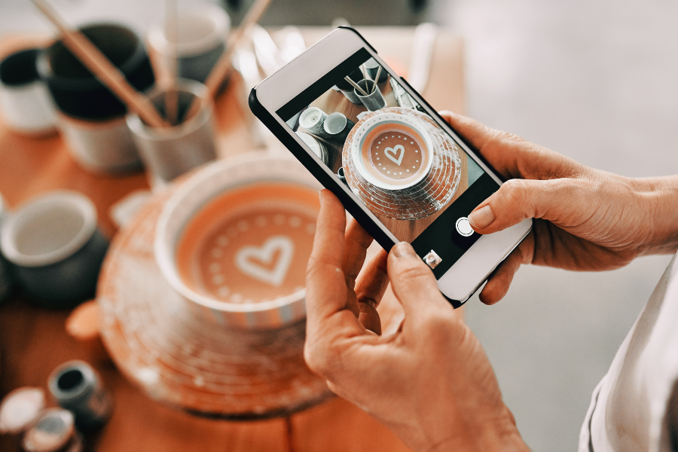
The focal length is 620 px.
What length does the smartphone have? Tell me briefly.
close to 152 mm
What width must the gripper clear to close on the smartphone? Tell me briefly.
Close to 68 mm.
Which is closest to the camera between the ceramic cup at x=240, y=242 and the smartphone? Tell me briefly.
The smartphone is closest.
